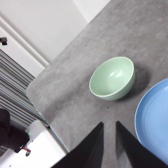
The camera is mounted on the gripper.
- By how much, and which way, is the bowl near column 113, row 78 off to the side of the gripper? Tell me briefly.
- Best guess: 1.3 cm right.
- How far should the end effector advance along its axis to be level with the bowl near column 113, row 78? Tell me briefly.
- Something like 38.0 cm.
